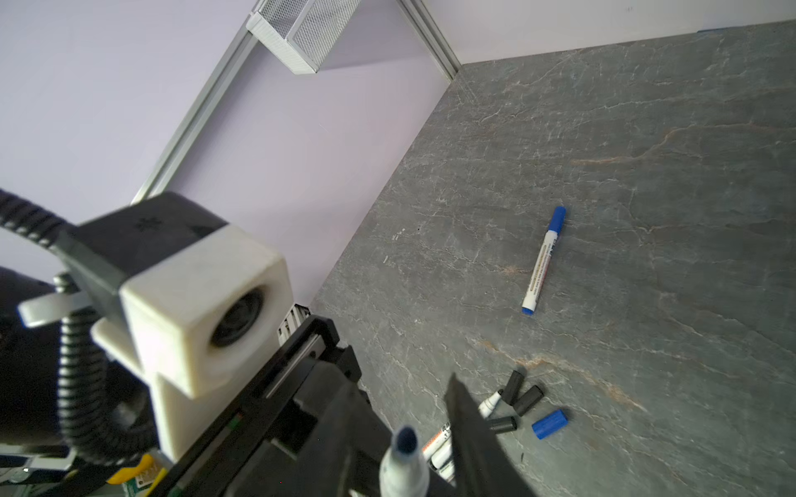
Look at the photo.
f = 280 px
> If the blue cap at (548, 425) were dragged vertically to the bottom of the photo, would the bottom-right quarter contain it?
yes
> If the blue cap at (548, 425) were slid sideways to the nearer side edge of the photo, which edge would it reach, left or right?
right
